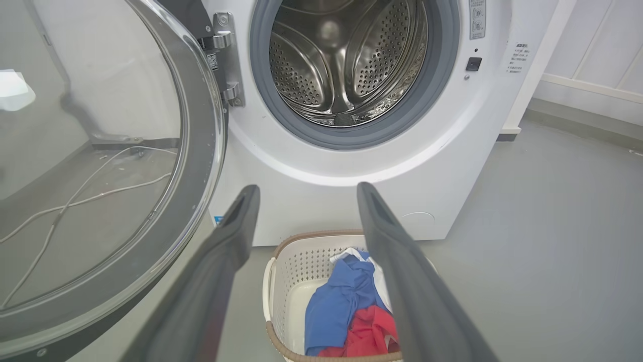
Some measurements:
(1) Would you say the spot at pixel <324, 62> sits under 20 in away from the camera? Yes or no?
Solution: no
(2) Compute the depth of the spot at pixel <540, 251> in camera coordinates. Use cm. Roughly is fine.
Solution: 68 cm
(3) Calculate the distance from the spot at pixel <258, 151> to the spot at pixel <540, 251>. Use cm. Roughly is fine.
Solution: 83 cm
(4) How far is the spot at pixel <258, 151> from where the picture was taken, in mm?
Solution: 488 mm
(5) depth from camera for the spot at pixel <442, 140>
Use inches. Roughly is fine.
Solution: 20 in
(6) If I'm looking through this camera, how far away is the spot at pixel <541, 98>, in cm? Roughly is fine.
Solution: 159 cm
